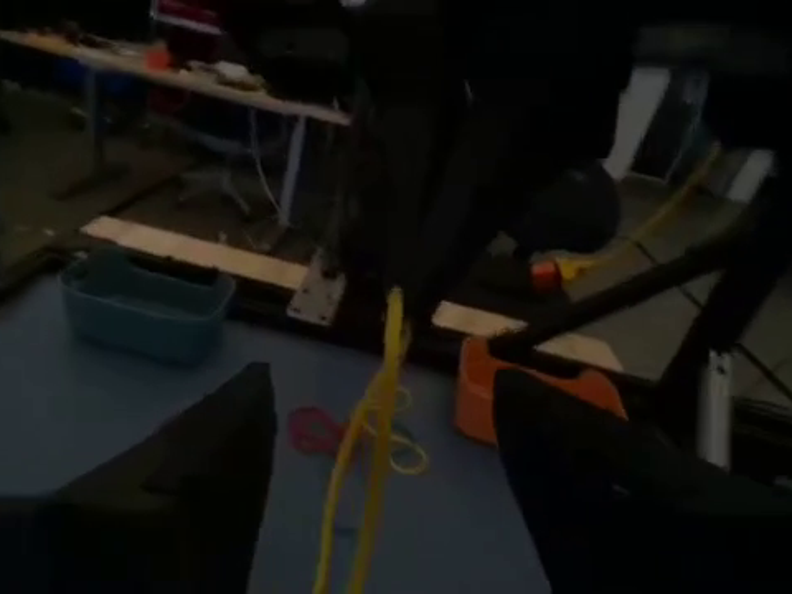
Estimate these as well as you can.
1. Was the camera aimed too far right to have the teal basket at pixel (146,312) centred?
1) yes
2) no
1
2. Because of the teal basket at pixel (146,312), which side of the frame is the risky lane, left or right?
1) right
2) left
2
